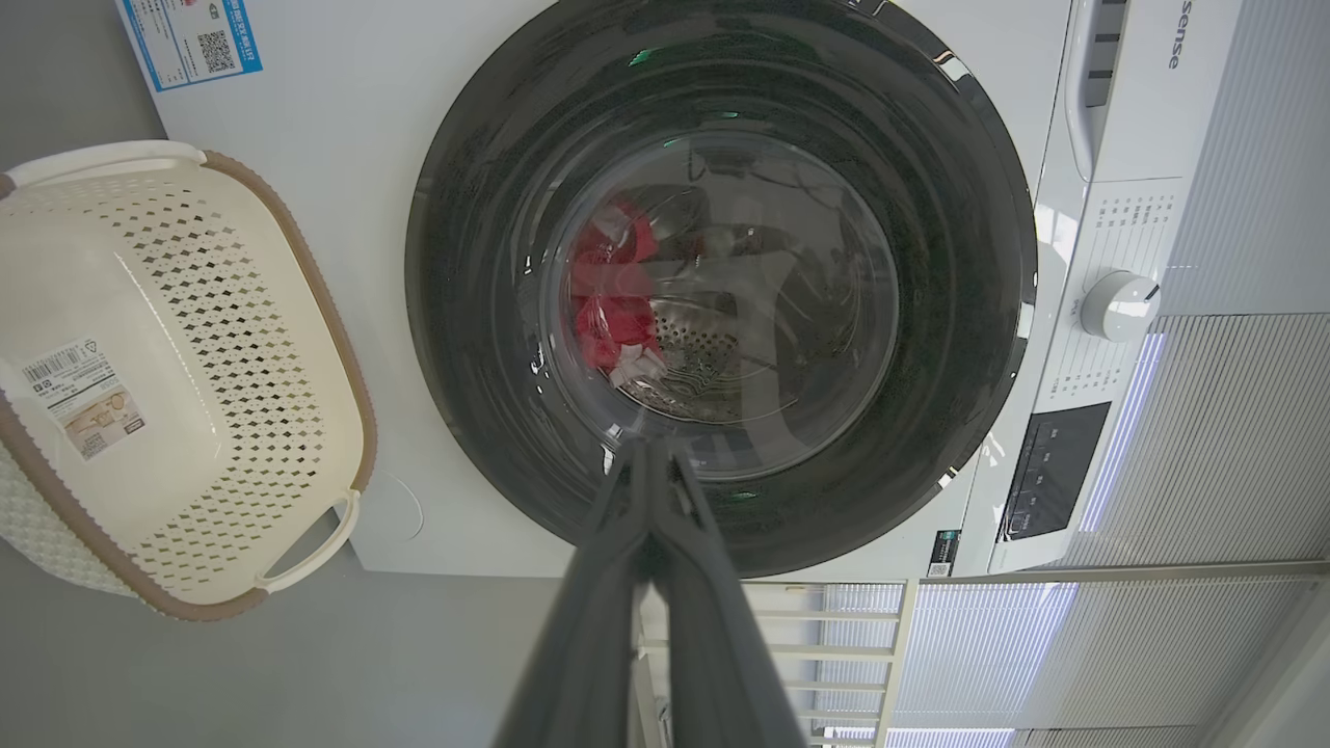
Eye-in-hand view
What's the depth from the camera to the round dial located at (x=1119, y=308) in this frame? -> ~35.2 centimetres.
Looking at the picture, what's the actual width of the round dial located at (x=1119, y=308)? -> ~5.2 centimetres.
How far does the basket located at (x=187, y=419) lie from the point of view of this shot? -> ~40.8 centimetres.
